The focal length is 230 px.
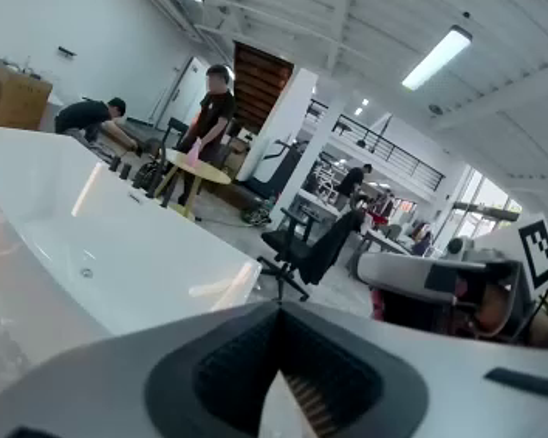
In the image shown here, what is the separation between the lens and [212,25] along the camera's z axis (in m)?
3.259

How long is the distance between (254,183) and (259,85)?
2123mm

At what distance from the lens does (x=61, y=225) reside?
44.21 inches

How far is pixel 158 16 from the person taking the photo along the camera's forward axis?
9.866 feet

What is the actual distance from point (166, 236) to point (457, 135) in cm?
400.6

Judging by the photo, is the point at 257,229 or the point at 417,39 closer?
the point at 417,39

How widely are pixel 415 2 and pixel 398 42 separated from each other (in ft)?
2.148

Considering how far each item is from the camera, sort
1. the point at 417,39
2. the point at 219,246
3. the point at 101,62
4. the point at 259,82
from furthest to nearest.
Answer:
1. the point at 259,82
2. the point at 101,62
3. the point at 417,39
4. the point at 219,246

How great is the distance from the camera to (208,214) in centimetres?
293.9

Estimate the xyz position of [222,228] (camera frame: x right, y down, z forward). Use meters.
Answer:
(-0.619, 0.117, 2.764)

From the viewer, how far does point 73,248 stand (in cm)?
107.1

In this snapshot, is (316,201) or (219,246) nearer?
(219,246)

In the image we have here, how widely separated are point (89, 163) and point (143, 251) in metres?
0.622

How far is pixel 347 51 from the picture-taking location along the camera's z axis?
8.551 feet

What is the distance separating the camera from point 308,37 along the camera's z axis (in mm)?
2758

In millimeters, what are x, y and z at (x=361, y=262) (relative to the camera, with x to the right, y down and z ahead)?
(67, 34, 174)

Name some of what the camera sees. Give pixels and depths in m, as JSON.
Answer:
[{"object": "drain stopper", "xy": [85, 271], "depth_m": 1.010}, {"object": "tub", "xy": [138, 262], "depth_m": 1.079}]

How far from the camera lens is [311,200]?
345.3 centimetres
